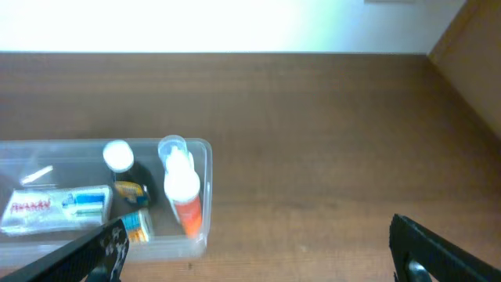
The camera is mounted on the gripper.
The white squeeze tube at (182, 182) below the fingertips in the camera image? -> no
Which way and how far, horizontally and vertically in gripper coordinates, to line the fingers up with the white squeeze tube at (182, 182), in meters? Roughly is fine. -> left: 0.07 m; down: 0.07 m
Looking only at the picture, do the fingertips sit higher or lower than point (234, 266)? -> higher
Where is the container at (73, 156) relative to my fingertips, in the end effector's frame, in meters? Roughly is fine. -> left: 0.23 m; down: 0.09 m; forward: 0.22 m
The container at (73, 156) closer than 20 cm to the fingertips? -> no
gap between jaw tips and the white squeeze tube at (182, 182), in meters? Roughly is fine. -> 0.17 m
